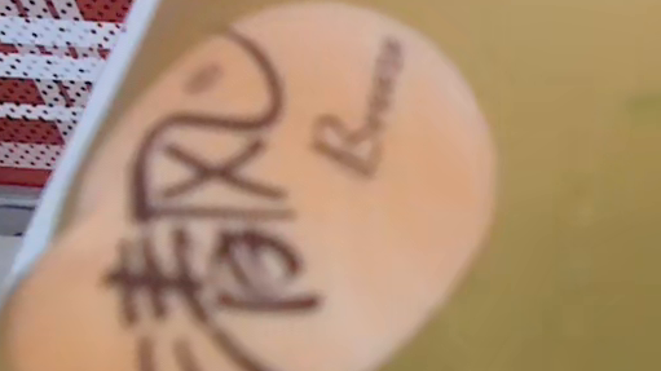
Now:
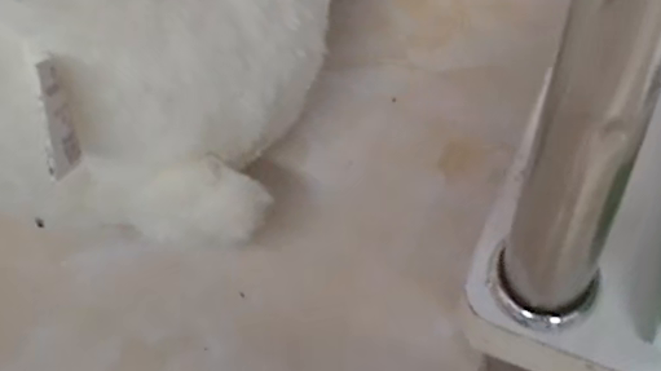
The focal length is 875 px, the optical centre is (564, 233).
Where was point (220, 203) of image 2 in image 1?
out of view
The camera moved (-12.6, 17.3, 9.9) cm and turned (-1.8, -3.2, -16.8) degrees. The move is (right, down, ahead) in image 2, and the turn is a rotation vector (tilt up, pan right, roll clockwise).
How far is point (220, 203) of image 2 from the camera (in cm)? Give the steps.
Same point in image 1: out of view, so can't triangulate
Estimated depth ≈ 25.7 cm
